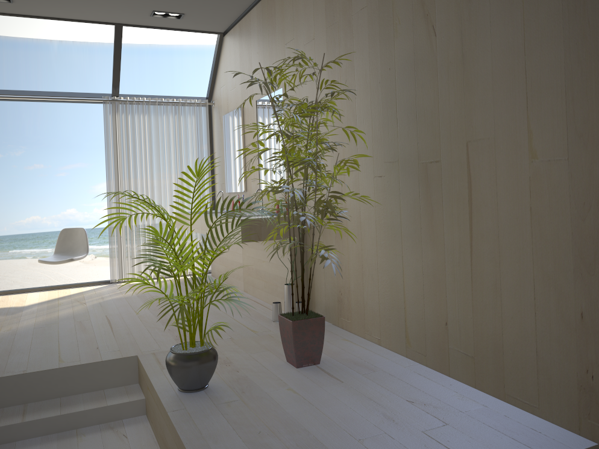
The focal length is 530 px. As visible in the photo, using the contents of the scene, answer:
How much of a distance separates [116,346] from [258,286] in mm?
1582

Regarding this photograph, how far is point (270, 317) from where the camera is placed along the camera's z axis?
4.15 meters

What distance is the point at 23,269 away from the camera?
14902 mm

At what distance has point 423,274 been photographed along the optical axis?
2.87 meters

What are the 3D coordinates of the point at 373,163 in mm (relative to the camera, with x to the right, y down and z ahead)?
(454, -376, 3238)

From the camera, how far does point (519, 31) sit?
216 centimetres

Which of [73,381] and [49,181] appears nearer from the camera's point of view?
[73,381]

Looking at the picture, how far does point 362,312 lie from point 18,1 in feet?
13.3

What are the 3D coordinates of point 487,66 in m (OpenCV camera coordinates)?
(0.84, -0.70, 2.34)

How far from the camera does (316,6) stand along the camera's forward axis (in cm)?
378

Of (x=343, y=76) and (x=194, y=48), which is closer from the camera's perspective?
(x=343, y=76)

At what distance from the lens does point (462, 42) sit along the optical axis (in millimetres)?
2467

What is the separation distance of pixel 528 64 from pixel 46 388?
303cm

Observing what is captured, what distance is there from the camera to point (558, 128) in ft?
6.68

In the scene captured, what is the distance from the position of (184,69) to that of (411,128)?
1432cm

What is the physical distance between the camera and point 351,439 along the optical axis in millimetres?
2111

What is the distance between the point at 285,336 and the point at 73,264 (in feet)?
45.8

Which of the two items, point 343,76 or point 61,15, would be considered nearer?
point 343,76

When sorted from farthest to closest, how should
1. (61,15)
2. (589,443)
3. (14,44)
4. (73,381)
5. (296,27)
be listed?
(14,44) → (61,15) → (296,27) → (73,381) → (589,443)

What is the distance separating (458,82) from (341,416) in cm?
161

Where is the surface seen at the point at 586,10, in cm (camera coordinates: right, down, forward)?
(104, -77, 189)

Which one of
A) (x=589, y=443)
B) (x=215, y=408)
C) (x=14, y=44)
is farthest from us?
(x=14, y=44)

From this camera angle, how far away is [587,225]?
196 cm
